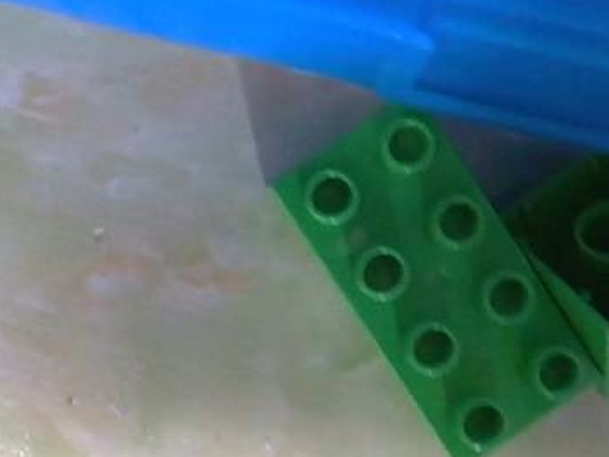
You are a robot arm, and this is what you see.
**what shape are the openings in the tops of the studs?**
round

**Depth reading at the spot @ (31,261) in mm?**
The spot @ (31,261) sits 136mm from the camera.

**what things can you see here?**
two green toy bricks, a blue plastic object, a mottled pale surface

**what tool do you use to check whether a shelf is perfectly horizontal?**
a spirit level

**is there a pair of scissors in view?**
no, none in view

